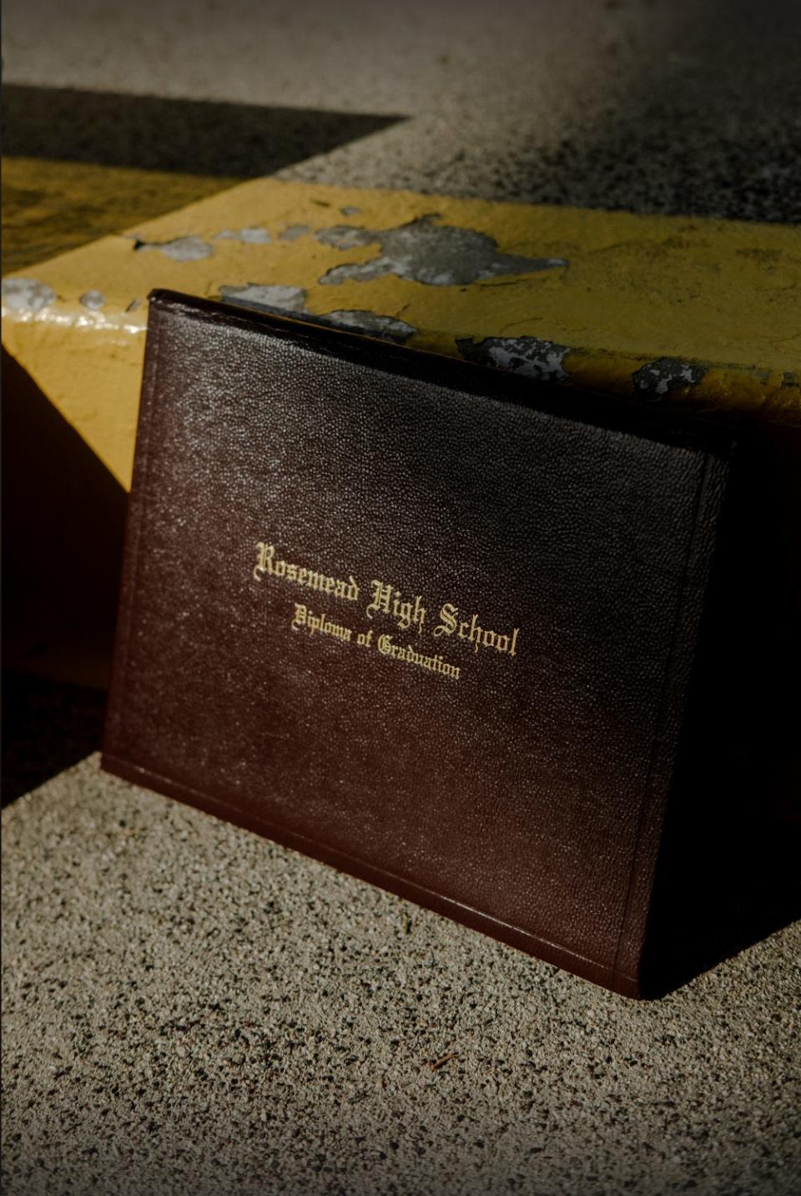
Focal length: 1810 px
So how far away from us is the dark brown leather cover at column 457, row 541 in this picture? 59.8cm
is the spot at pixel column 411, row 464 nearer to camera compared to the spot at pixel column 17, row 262 Yes
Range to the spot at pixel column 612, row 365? 61.8cm
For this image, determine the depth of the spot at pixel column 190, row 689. 65.8cm
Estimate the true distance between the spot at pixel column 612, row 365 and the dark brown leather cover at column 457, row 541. 8.3cm
